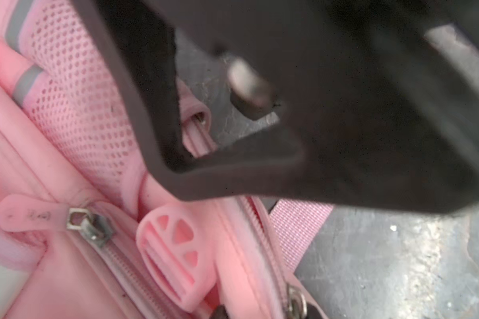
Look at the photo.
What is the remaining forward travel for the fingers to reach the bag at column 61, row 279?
0.018 m in the pointing direction.
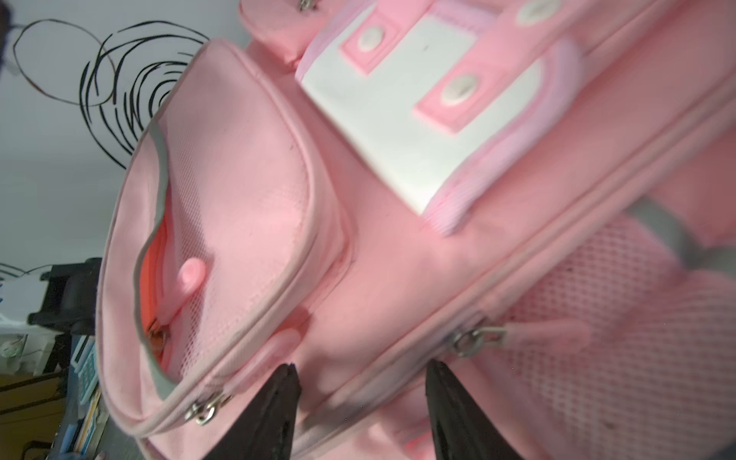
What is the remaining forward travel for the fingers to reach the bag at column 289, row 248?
0.014 m in the pointing direction.
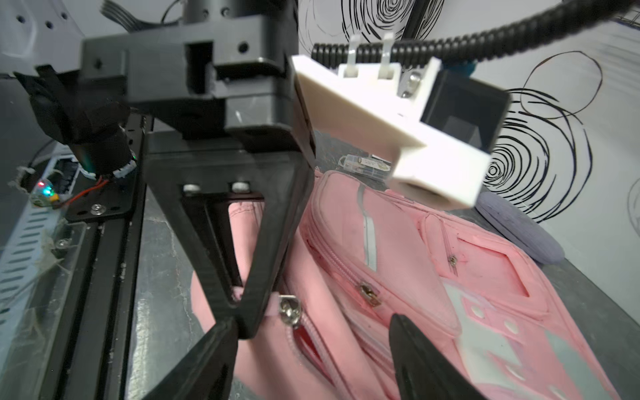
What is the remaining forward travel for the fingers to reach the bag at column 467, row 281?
0.169 m in the pointing direction.
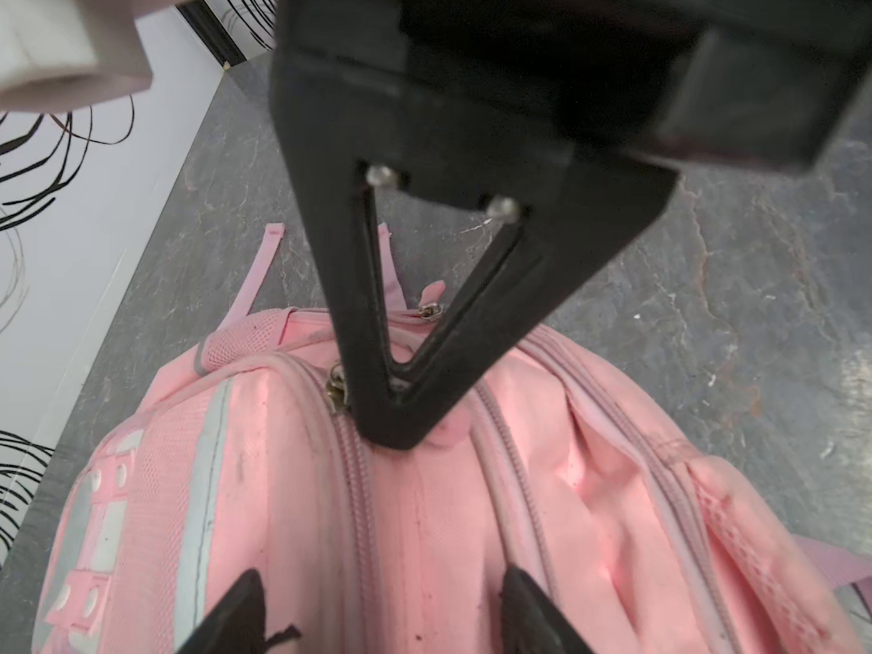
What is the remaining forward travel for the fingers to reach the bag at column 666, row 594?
0.016 m in the pointing direction.
